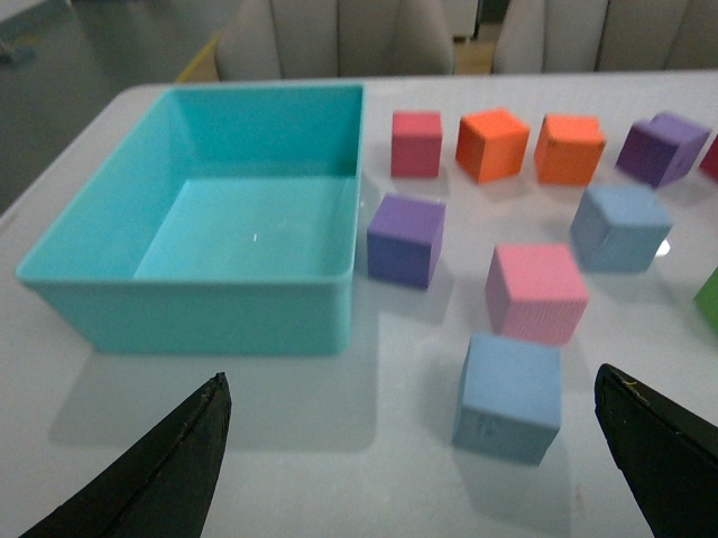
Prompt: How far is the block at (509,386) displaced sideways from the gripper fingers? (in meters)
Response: right: 0.086m

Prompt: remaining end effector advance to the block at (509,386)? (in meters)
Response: 0.130m

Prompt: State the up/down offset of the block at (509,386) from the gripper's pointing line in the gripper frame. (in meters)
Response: down: 0.131m

